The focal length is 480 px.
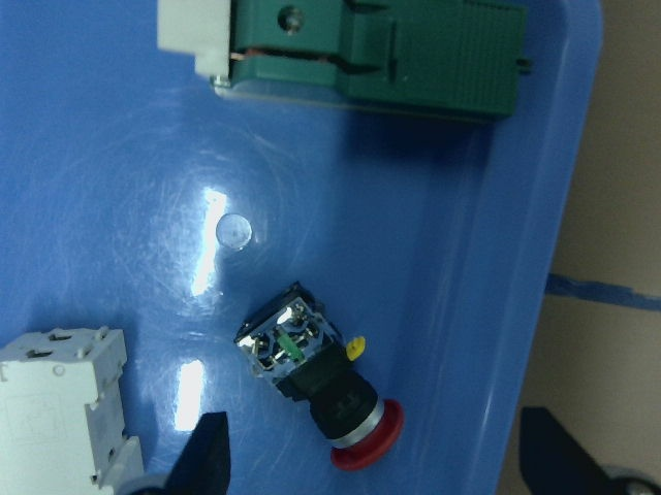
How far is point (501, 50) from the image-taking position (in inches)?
7.17

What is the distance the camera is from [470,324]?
22.1 centimetres

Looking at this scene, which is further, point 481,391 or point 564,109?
point 481,391

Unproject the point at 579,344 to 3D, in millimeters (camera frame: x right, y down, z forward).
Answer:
(124, 48, 240)

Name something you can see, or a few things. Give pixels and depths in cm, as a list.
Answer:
- blue tray (125,207): 20.6 cm
- button (310,381): 19.6 cm

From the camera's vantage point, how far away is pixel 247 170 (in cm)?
20.8

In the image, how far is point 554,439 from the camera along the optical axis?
12.4 cm

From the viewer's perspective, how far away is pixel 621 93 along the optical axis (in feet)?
0.725

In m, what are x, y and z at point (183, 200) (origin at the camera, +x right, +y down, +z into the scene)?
(-0.065, -0.021, 0.208)

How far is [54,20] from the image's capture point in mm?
190

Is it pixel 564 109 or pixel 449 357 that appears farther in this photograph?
pixel 449 357

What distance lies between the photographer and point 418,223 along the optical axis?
219mm

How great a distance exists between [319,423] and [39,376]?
0.361ft

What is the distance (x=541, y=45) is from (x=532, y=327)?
0.382 ft

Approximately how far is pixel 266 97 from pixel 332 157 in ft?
0.123

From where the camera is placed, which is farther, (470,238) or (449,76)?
(470,238)

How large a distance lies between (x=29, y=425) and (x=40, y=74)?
138 mm

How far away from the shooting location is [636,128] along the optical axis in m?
0.224
